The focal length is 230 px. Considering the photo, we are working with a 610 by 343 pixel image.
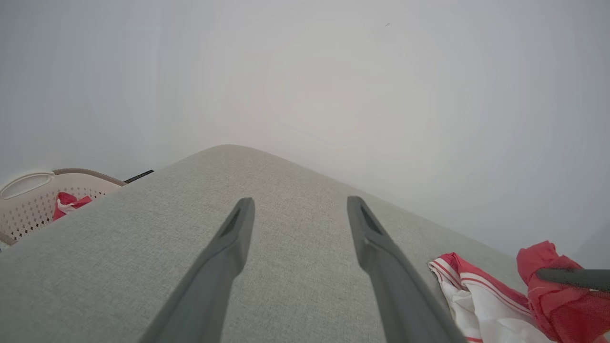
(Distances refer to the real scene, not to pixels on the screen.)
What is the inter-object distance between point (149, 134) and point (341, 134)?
0.674 meters

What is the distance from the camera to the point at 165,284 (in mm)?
212

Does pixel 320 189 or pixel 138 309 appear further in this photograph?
pixel 320 189

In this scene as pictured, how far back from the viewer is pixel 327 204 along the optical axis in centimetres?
37.4

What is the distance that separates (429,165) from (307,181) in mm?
389

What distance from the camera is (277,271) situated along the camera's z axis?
0.250 m

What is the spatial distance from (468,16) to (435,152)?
307 mm

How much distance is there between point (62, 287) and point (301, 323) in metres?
0.206

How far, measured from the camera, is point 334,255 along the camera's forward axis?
0.943 ft

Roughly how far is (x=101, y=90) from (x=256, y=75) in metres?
0.426

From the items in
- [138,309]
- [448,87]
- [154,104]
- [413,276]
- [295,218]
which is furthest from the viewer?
[154,104]

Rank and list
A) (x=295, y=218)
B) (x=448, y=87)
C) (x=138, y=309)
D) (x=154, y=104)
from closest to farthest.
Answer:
(x=138, y=309) < (x=295, y=218) < (x=448, y=87) < (x=154, y=104)

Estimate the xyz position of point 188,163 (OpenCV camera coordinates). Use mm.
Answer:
(-195, -5, 399)

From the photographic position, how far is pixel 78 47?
53.3cm

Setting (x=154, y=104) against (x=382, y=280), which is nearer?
(x=382, y=280)

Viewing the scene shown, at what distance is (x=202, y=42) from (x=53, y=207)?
62.5 cm

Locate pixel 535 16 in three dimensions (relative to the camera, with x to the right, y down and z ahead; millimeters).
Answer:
(461, -298, 429)

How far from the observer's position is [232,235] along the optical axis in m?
0.084

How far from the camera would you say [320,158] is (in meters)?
0.692

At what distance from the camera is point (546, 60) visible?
0.461 metres

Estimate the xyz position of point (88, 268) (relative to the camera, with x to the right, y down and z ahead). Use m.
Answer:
(-0.193, 0.092, 0.205)

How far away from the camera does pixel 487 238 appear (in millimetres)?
664

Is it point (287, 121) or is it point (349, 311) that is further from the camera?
point (287, 121)
